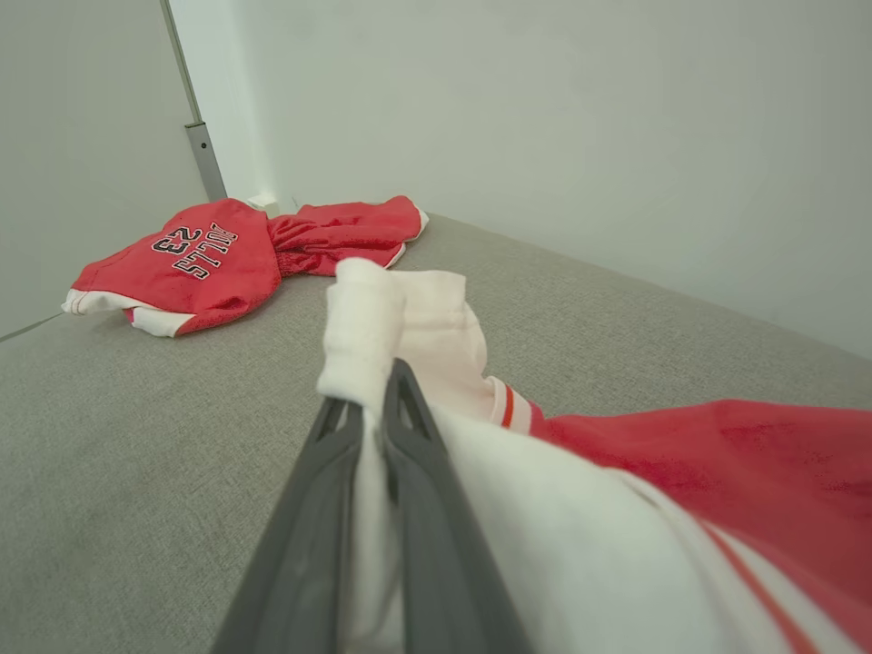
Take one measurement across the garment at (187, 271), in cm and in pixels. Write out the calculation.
True size ≈ 33.8 cm
Endpoints: (70, 312), (404, 197)
Size in pixels = √((404 − 70)² + (312 − 197)²) = 353 px
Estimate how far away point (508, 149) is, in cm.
56.4
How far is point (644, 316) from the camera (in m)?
0.28
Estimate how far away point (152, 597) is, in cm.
18.6
